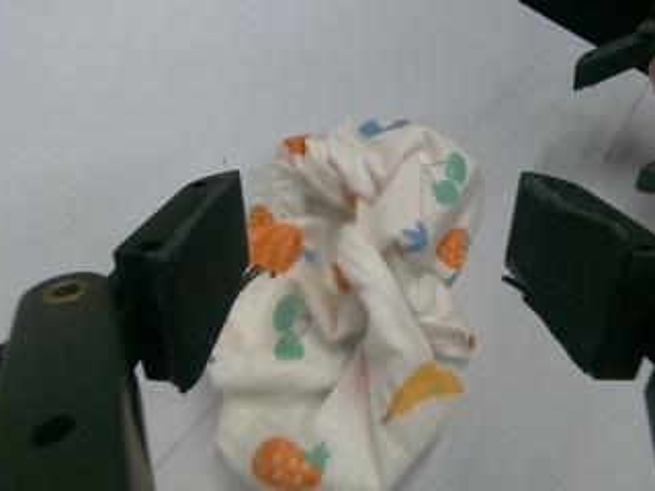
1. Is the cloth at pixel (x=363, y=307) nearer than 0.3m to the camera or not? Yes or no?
Yes.
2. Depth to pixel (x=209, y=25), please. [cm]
Approximately 31.8cm.
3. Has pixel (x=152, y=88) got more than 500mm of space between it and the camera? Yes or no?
No.
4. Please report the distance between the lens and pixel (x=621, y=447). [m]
Maybe 0.214m.
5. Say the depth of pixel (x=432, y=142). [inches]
Approximately 8.2in.
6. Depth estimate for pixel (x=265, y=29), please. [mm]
I'd estimate 329mm.
